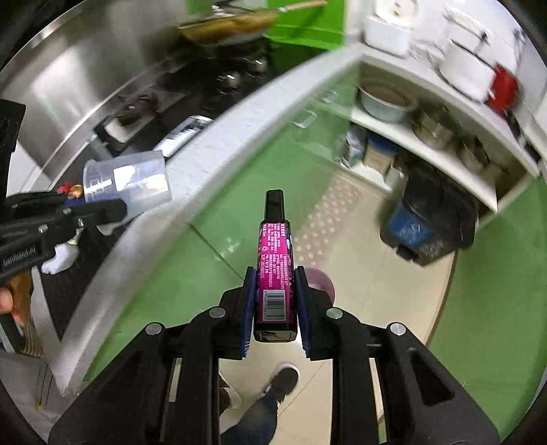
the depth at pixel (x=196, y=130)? Approximately 33.1 cm.
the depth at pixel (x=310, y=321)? Approximately 7.6 cm.
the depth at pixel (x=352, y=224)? Approximately 109.1 cm.
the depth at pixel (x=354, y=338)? Approximately 6.2 cm.
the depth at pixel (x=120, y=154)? Approximately 33.2 cm.
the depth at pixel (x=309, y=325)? Approximately 7.4 cm.
